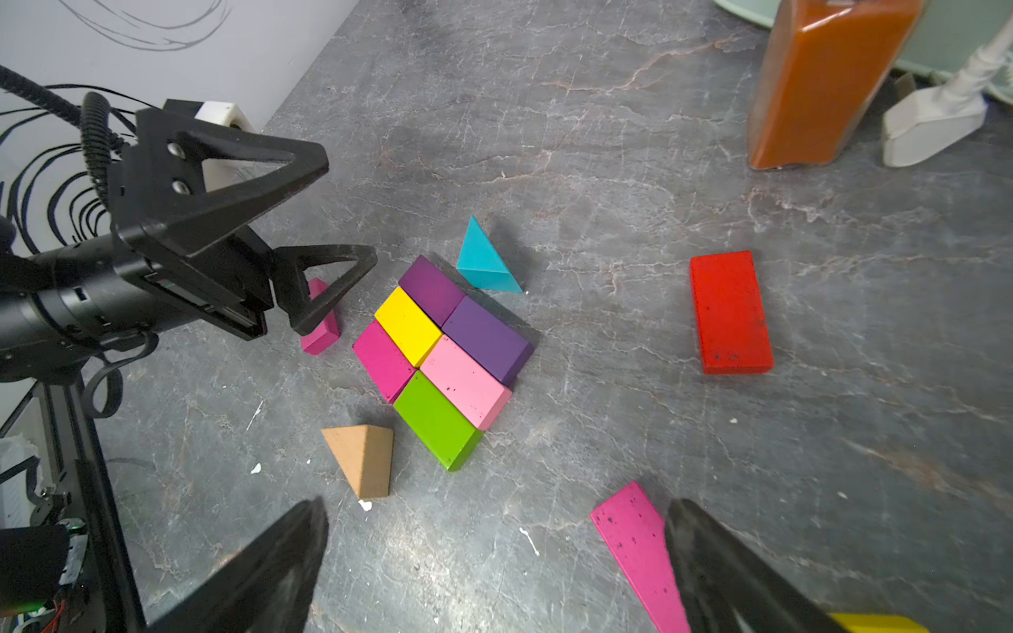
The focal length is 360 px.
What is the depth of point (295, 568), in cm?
8.1
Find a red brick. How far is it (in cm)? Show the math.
Pixel: (729, 313)
Edge pixels: (723, 254), (739, 374)
Apparent size = √((739 - 723)² + (374 - 254)²) = 121 px
Actual size ≈ 6.2 cm
Distance = focal length · actual size / apparent size = 360 · 6.2 / 121 = 18.4 cm
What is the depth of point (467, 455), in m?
0.223
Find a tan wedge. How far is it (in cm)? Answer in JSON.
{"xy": [362, 457], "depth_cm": 22.2}
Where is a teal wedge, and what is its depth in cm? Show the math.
Pixel: (486, 263)
Edge pixels: (464, 276), (498, 253)
Apparent size = √((498 - 464)² + (276 - 253)²) = 41 px
Actual size ≈ 2.8 cm
Distance = focal length · actual size / apparent size = 360 · 2.8 / 41 = 24.6 cm
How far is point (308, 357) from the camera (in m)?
0.312
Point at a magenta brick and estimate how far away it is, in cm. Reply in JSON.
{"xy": [321, 341], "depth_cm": 29.8}
